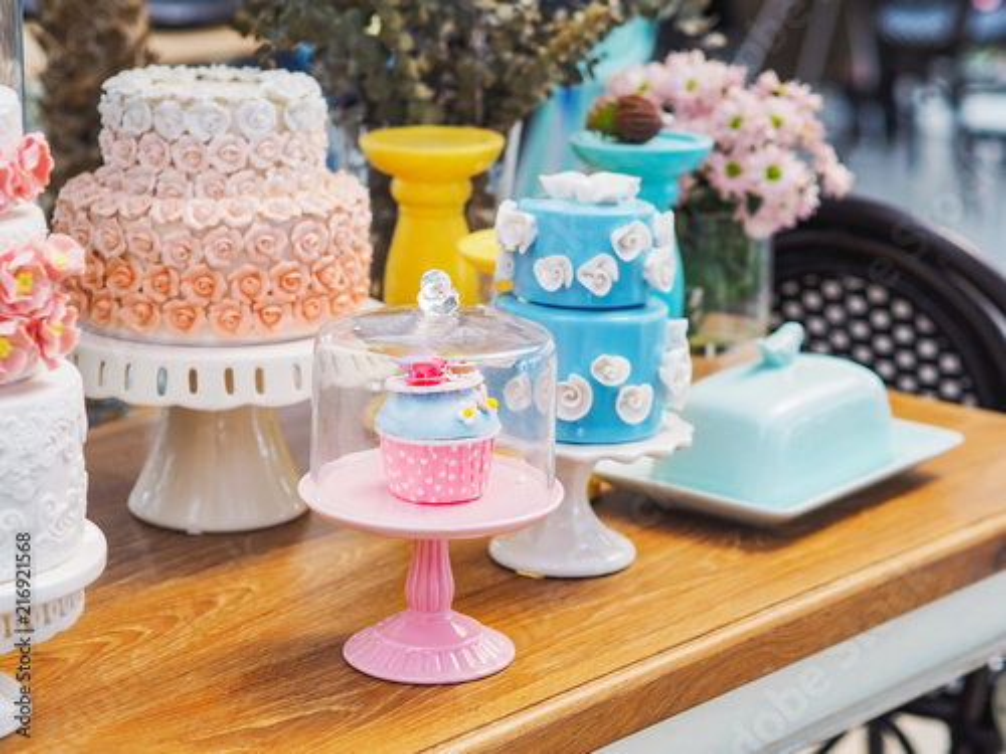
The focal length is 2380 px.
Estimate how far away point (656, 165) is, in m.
1.700
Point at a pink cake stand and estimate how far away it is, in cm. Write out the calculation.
Position in the image: (429, 568)
Endpoints: (379, 451), (437, 682)
Size in pixels = sqrt((437 - 379)**2 + (682 - 451)**2) = 238 px
Real size ~ 14.3 cm
Distance = focal length * real size / size in pixels = 2380 * 14.3 / 238 = 143.0 cm
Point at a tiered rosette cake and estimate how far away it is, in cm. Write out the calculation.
Position in the image: (216, 212)
Endpoints: (71, 179), (369, 256)
Size in pixels = sqrt((369 - 71)**2 + (256 - 179)**2) = 308 px
Real size ~ 20.1 cm
Distance = focal length * real size / size in pixels = 2380 * 20.1 / 308 = 155.3 cm
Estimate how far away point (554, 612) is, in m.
1.522
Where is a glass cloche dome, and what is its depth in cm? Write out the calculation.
Position in the image: (433, 397)
Endpoints: (314, 395), (554, 401)
Size in pixels = sqrt((554 - 314)**2 + (401 - 395)**2) = 240 px
Real size ~ 14.3 cm
Distance = focal length * real size / size in pixels = 2380 * 14.3 / 240 = 141.8 cm
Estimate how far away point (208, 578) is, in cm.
156.0
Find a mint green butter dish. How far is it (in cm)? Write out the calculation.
Position in the image: (783, 439)
Endpoints: (598, 471), (956, 435)
Size in pixels = sqrt((956 - 598)**2 + (471 - 435)**2) = 360 px
Real size ~ 25.5 cm
Distance = focal length * real size / size in pixels = 2380 * 25.5 / 360 = 168.6 cm
